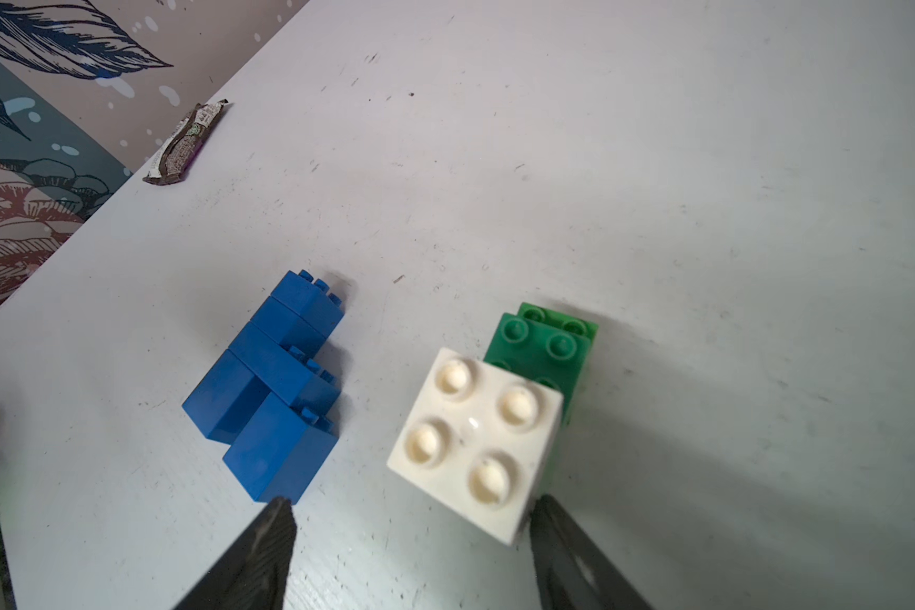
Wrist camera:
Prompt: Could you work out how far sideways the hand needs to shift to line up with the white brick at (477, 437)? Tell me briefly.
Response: Should be 1.5 centimetres right.

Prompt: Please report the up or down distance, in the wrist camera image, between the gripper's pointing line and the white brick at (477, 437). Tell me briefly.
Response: Roughly 2.6 centimetres up.

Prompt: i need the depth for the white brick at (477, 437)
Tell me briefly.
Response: Estimated at 8.3 centimetres.

